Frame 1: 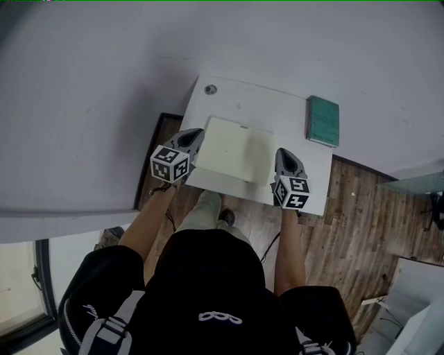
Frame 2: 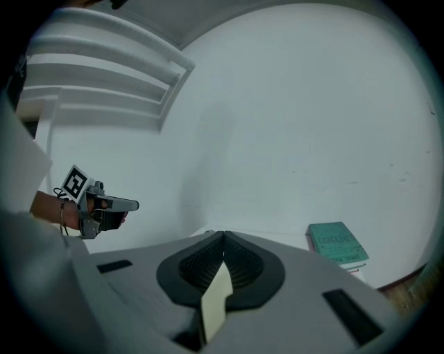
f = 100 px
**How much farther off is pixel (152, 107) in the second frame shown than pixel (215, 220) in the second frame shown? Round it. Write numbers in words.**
sixteen centimetres

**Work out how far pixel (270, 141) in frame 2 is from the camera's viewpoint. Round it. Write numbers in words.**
forty-six centimetres

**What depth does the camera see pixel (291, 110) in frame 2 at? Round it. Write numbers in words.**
thirty-eight centimetres

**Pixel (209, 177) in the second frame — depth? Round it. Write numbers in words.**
sixty-six centimetres

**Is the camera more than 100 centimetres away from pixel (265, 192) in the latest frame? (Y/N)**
N

